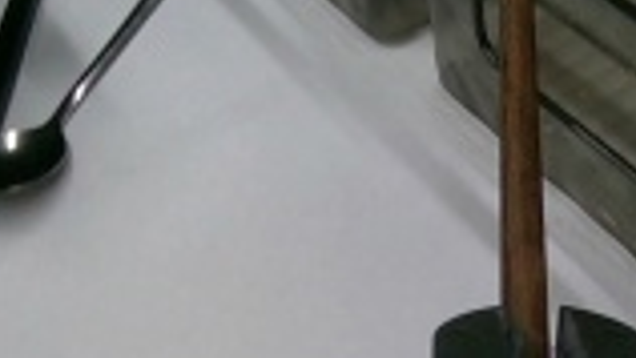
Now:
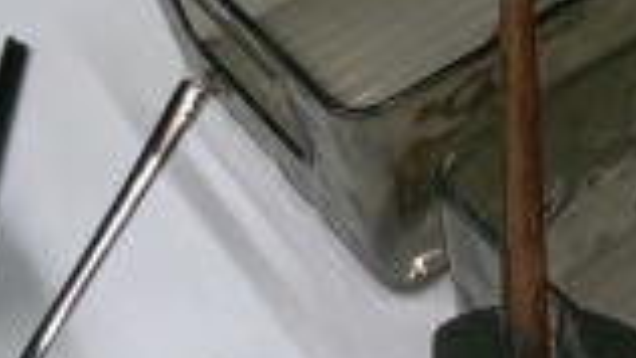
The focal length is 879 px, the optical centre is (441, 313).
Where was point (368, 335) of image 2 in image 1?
[360, 75]
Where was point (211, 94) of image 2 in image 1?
out of view
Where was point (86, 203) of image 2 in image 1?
out of view
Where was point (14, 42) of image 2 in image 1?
out of view
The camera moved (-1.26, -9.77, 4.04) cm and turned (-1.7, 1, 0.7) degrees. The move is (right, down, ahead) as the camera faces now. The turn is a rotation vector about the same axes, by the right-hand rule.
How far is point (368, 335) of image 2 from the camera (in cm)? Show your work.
In image 1: (360, 75)
Lens distortion: small
Without the rotation = (360, 75) rotated by (1.7, -1, -0.7) degrees = (341, 47)
Shift in y = 47 - 335 = -288 px
Pixels from centre = 47 - 313 = -266 px
Depth = (focal length * move down - pixels from centre * move ahead) / shift = (879 * (-9.77) - (-266) * 4.04) / (-288) = (-8587.83 - (-1074.64)) / (-288) = -7513.19 / (-288) = 26.1 cm
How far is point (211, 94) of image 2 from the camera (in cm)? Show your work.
In image 1: out of view, so can't triangulate
Depth: about 32.4 cm
